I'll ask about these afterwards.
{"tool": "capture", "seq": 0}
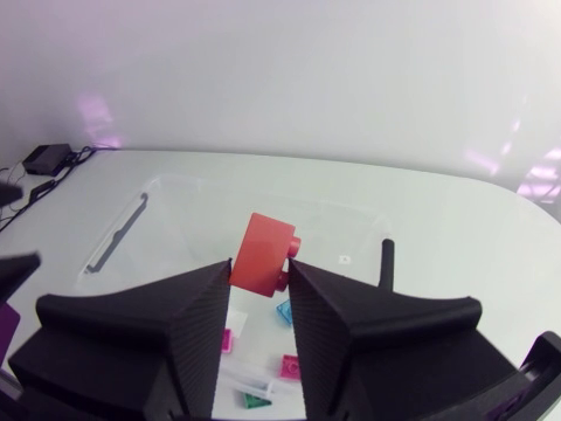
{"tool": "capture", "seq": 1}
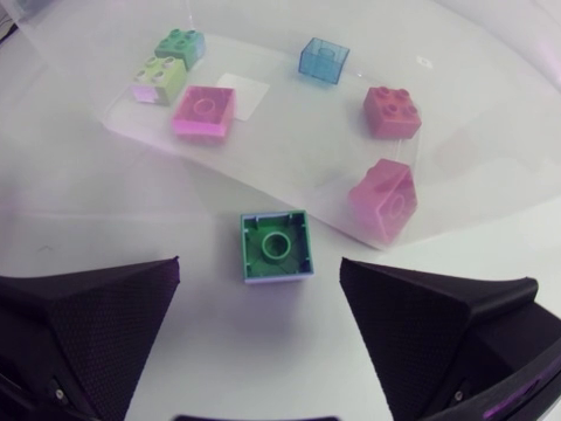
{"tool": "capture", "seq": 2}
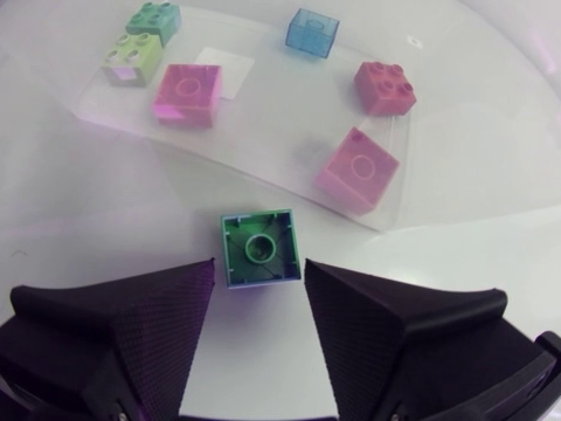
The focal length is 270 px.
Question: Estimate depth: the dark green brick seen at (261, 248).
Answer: 0.114m

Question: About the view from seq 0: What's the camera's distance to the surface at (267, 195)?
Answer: 0.277m

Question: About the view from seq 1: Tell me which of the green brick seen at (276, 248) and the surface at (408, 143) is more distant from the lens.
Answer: the surface at (408, 143)

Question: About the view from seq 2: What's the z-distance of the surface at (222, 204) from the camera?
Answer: 0.136m

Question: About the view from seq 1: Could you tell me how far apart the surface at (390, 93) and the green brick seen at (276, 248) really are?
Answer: 0.133m

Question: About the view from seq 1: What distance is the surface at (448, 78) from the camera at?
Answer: 0.212m

